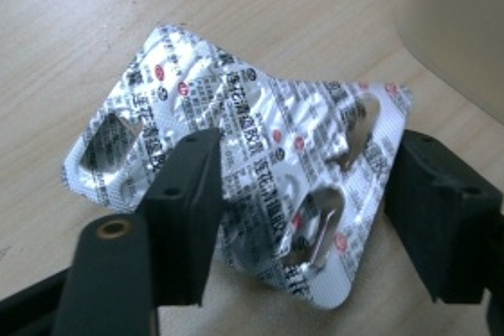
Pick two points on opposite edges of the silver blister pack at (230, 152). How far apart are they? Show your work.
True span ≈ 7.0 cm
Endpoints: (99, 108), (379, 203)
Span in the image = √((379 - 99)² + (203 - 108)²) = 296 px
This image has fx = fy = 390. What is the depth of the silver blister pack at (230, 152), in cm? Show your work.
Distance = focal length × true span / span in the image = 390 × 7.0 / 296 = 9.2 cm
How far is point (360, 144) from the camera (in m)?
0.087
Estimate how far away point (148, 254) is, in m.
0.059
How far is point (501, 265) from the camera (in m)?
0.065
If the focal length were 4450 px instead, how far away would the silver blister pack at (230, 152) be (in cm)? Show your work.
Distance = focal length × true span / span in the image = 4450 × 7.0 / 296 = 105.2 cm
